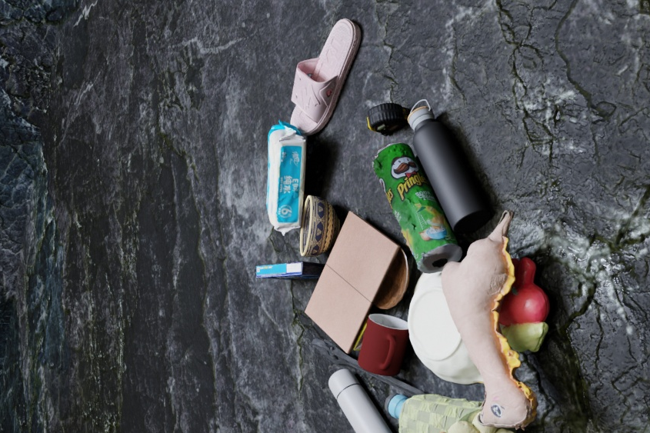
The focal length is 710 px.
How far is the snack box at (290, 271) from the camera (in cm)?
135.9
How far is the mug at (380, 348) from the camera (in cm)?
115.5
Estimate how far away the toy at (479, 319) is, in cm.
93.7
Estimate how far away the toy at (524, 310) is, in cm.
98.2
